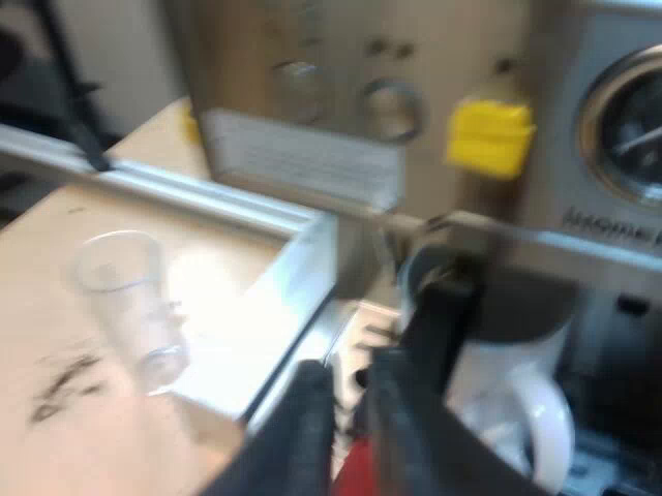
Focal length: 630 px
camera distance the mug at (517, 413) minus the handle at (440, 319): 7.6 cm
measured depth of the surface at (630, 29): 14.6 cm
distance camera to the surface at (29, 315): 51.4 cm
